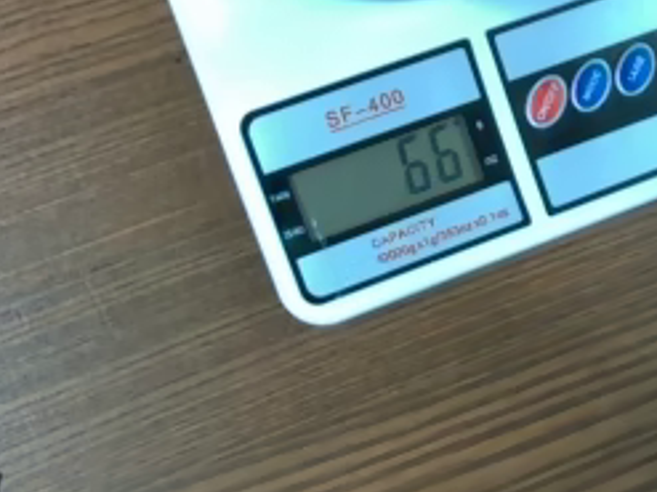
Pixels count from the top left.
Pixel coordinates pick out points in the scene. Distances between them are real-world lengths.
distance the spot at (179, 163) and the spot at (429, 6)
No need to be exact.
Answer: 85 mm.
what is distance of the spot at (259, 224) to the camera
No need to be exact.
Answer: 238 mm.
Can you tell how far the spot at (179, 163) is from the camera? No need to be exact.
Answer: 257 mm.
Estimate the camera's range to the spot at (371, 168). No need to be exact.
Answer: 239 mm.
